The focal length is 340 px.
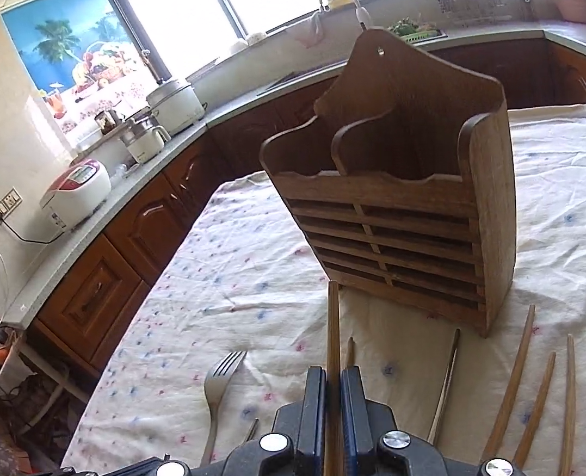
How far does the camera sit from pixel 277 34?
1592 mm

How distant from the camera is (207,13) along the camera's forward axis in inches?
70.01

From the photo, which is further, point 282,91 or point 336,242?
point 282,91

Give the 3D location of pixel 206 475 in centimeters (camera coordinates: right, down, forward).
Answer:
(-2.3, 5.6, 6.4)

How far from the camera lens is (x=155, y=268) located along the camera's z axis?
1157 millimetres

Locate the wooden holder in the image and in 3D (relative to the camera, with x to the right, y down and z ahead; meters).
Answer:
(409, 220), at (0.061, -0.010, 0.169)

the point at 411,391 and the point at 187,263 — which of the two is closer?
the point at 411,391

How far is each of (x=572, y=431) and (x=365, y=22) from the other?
1.643 m

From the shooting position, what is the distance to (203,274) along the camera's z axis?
0.421 metres

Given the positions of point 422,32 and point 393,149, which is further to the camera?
point 422,32

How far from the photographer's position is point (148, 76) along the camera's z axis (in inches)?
79.66

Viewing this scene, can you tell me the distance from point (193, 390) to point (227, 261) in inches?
7.12

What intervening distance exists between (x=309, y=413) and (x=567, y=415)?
0.152 metres

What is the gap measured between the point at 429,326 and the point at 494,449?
9.9 cm

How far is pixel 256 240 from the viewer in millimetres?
422

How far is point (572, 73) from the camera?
62.0 cm

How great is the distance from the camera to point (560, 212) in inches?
8.94

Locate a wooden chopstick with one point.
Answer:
(332, 329)

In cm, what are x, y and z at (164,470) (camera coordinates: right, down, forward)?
(-3.2, 5.2, 6.0)
